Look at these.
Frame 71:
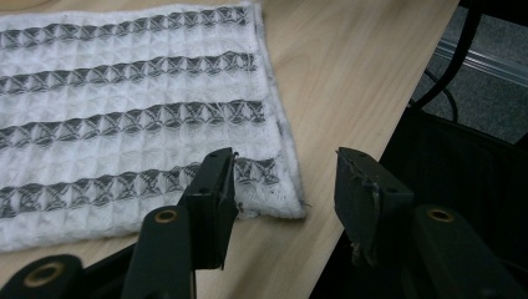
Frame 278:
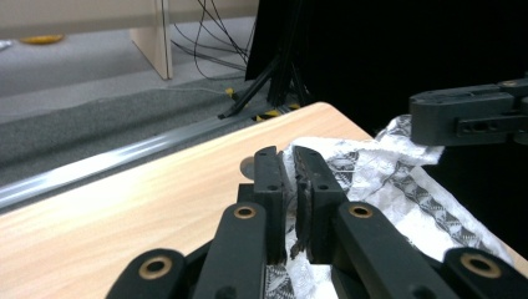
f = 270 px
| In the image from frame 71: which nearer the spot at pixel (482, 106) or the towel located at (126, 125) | the towel located at (126, 125) |
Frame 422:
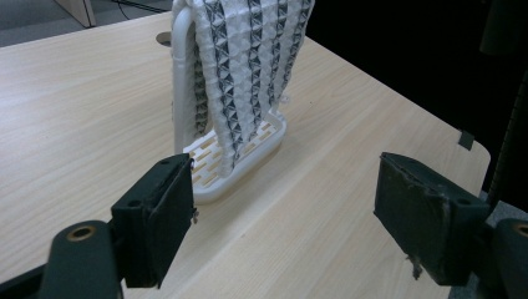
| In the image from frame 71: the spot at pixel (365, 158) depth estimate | 3 in |
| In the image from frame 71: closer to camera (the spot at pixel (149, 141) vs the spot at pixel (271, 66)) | the spot at pixel (149, 141) |
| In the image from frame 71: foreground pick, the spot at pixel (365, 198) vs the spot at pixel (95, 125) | the spot at pixel (365, 198) |
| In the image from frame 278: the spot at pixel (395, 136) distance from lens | 6 in |
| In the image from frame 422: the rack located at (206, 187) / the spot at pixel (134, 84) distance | 8 in |
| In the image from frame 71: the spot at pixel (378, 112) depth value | 6 in |
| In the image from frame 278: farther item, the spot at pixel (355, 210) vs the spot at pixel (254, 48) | the spot at pixel (254, 48) |
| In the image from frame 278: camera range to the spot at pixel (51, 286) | 10 in |
